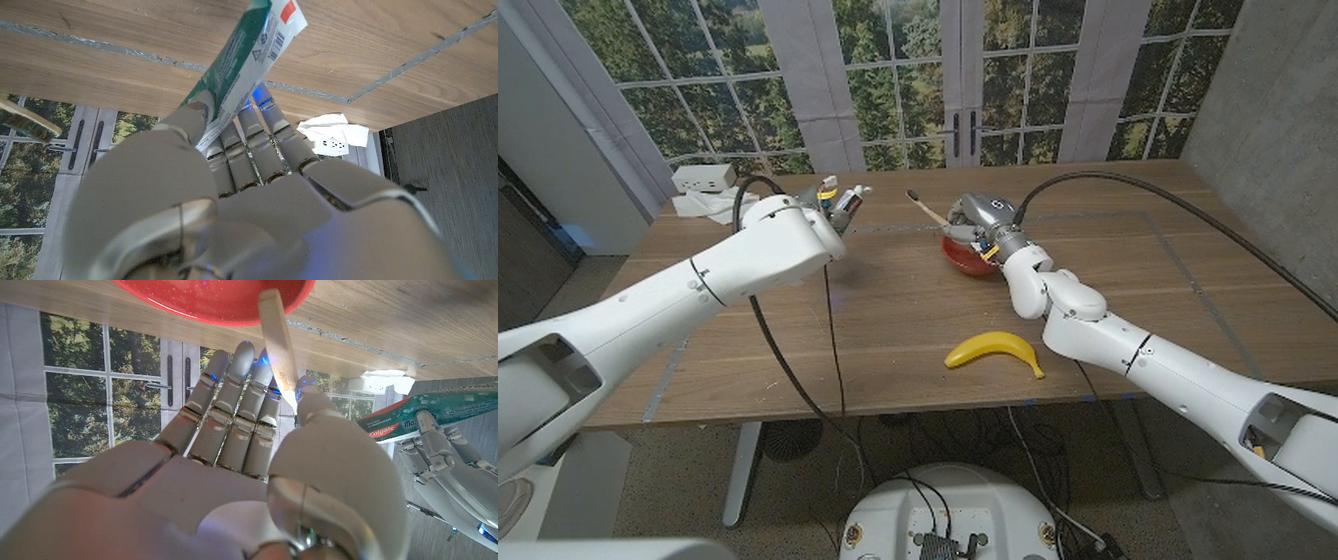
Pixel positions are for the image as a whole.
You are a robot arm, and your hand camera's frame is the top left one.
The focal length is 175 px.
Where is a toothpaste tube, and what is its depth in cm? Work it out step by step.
Pixel: (243, 58)
Edge pixels: (219, 53), (258, 83)
Size in pixels = √((258 − 219)² + (83 − 53)²) = 49 px
True size ≈ 2.9 cm
Distance from the camera = focal length × true size ÷ size in pixels = 175 × 2.9 ÷ 49 = 10.4 cm
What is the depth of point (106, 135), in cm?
47.8
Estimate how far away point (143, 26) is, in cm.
23.4
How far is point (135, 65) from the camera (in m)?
0.307
